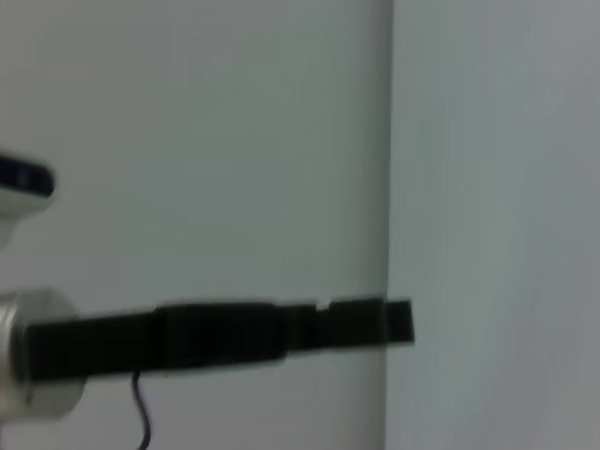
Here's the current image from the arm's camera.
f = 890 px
viewer distance to point (x=36, y=263) (centimetres): 66.0
depth at point (x=211, y=260) (centimetres): 72.4
point (x=214, y=431) z distance from camera (centimetres): 72.9
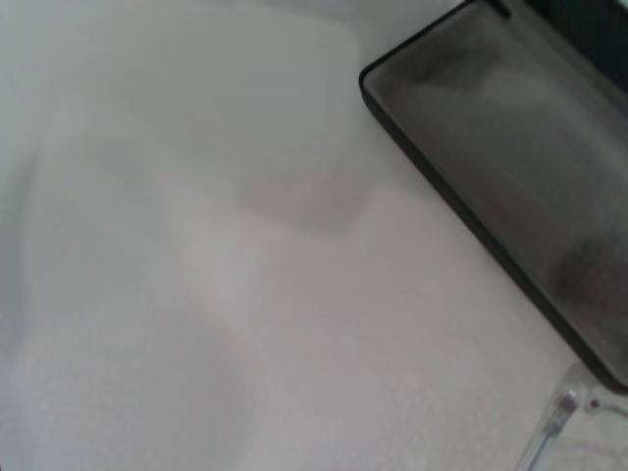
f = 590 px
viewer distance to point (x=75, y=400) (centimetres): 24.7
depth at point (x=30, y=223) (centimetres): 28.1
point (x=242, y=282) z distance from camera (centimetres): 25.1
